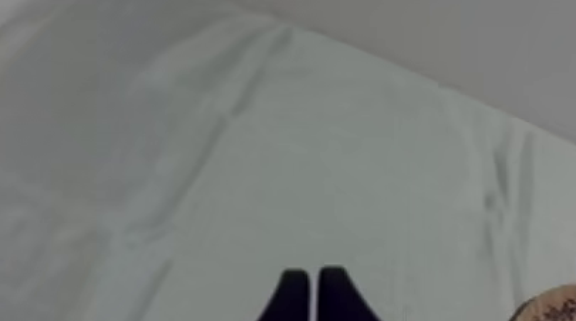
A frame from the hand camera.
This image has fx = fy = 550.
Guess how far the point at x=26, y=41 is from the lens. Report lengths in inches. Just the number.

19.9

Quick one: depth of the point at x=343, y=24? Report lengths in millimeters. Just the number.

644

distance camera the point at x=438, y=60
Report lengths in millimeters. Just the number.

629

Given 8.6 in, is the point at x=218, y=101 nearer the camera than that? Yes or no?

No.

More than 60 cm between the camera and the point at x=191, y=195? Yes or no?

No.

